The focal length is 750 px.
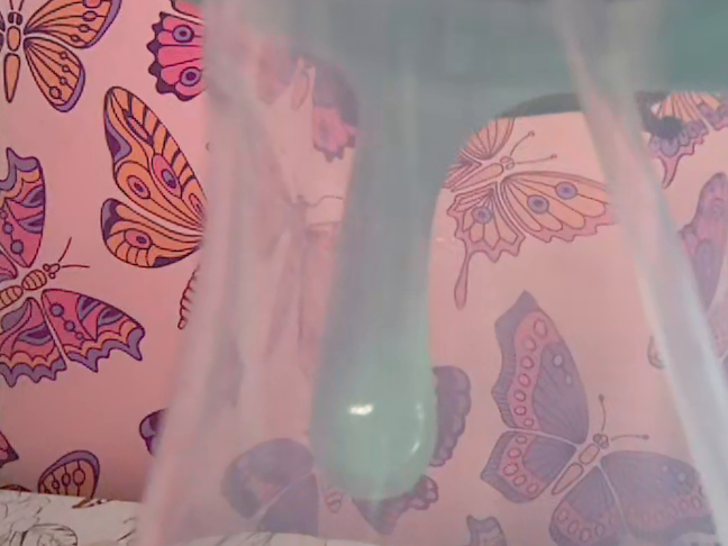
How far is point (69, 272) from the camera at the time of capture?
2.737ft

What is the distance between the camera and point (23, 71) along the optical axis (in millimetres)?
797

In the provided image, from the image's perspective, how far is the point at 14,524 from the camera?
80.5 centimetres

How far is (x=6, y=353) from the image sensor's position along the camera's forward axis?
2.861 ft

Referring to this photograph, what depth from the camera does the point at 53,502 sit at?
0.842 metres

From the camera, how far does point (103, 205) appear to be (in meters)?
0.809

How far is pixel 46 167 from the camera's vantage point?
2.674 ft
